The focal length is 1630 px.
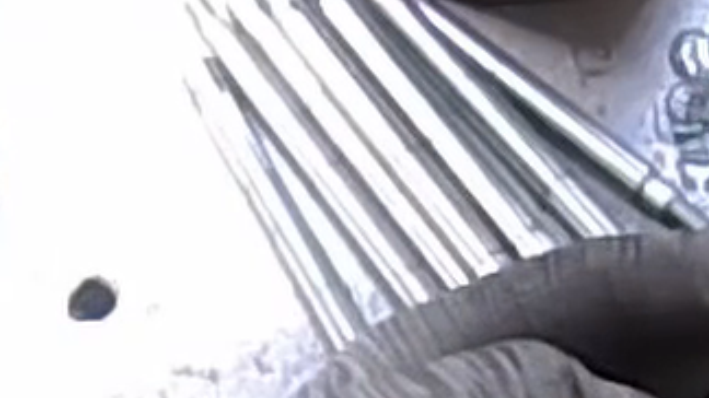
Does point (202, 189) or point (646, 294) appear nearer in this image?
point (646, 294)

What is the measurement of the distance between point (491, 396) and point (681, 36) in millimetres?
223

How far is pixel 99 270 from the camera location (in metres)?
0.461

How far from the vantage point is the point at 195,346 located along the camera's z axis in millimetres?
446

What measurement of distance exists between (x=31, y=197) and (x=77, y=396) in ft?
0.215

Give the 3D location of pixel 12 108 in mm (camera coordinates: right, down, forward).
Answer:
(-102, -27, 491)

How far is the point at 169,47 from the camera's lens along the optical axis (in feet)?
1.609

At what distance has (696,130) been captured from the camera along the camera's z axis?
0.467m

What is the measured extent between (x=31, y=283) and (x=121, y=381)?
0.139 feet

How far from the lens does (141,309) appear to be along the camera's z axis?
0.453 m

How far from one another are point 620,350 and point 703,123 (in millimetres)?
168

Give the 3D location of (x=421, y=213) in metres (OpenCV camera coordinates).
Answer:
(0.018, 0.004, 0.444)

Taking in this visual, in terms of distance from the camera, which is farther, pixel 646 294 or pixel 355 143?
pixel 355 143

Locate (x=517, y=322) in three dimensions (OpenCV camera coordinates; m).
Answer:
(0.032, 0.024, 0.318)

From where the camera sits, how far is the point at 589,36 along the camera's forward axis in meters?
0.489

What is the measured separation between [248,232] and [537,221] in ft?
0.267

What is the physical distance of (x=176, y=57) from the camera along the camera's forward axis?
1.600 ft

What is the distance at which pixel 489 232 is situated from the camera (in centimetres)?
43.4

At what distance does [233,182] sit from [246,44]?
45 millimetres

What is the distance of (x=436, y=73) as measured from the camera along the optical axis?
1.529ft
